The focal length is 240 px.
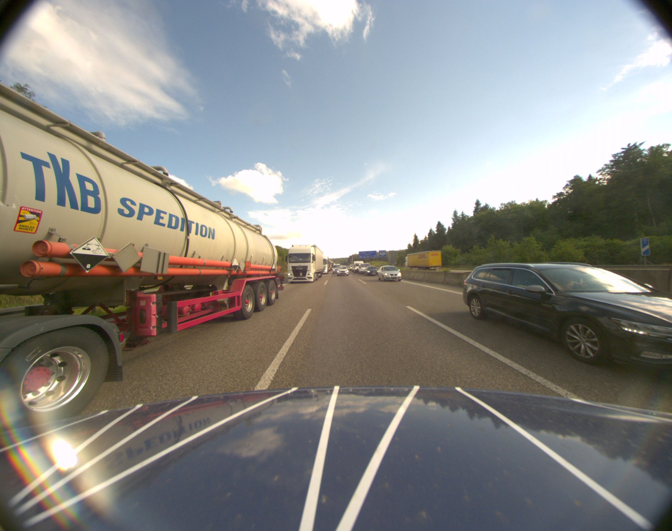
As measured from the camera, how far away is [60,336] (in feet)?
7.90

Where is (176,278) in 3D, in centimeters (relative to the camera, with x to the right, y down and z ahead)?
(-295, 19, 434)

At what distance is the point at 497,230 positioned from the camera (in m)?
77.5

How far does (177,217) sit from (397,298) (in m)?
9.45

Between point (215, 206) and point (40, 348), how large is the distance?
5152 millimetres

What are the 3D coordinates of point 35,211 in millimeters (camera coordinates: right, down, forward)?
(-3041, -573, 2376)

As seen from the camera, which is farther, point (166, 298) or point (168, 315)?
point (166, 298)

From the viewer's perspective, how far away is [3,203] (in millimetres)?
2165

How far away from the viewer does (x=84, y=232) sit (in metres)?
2.84

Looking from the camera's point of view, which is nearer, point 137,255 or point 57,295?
point 57,295

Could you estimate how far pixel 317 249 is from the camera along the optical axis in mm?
26267

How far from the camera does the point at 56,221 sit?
2565 millimetres

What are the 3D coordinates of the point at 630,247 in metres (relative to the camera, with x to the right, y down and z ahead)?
(36.88, -2.59, 29.69)

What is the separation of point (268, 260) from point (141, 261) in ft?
20.6

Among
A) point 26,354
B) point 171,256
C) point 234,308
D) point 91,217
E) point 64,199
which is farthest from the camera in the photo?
point 234,308

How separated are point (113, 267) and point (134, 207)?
1164 mm

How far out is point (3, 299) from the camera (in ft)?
8.14

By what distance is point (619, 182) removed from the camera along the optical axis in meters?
51.6

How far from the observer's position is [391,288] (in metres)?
16.1

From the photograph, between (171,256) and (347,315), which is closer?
(171,256)

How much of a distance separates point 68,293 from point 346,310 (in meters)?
7.23

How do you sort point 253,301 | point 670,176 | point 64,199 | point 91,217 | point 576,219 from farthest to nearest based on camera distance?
1. point 576,219
2. point 670,176
3. point 253,301
4. point 91,217
5. point 64,199

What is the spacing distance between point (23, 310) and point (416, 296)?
12.0 metres
